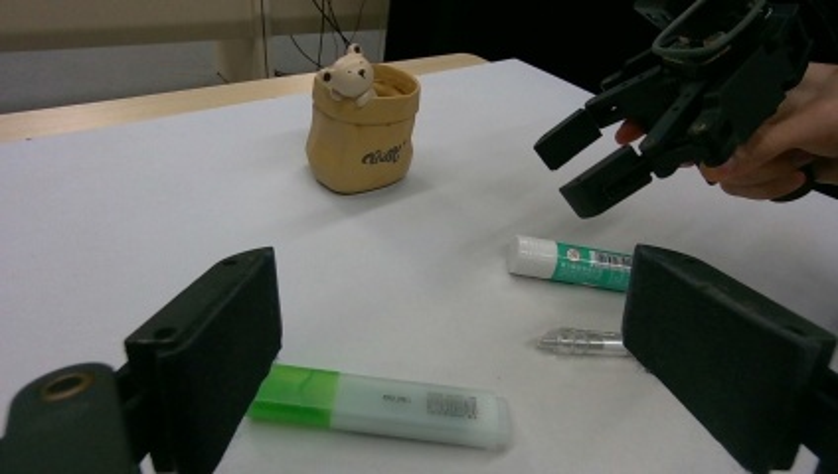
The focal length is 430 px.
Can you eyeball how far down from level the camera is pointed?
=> ~40°
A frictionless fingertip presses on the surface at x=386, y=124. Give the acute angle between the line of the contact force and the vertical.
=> ~88°
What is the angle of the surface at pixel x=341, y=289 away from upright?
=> ~90°
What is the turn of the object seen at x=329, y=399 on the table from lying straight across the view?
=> ~3°
